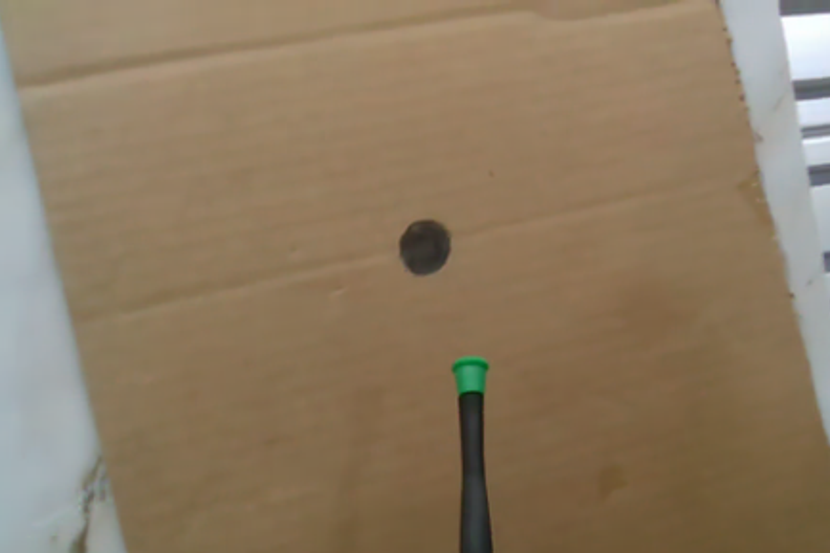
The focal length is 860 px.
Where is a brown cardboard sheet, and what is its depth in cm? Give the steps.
Location: (259, 131)
Edge pixels: (81, 344), (802, 344)
Size in pixels = 802 − 81 = 721 px
Actual size ≈ 29.7 cm
Depth = focal length × actual size / size in pixels = 860 × 29.7 / 721 = 35.4 cm
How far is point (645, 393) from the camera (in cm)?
36.6
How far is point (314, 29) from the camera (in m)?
0.342
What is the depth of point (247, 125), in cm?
33.5
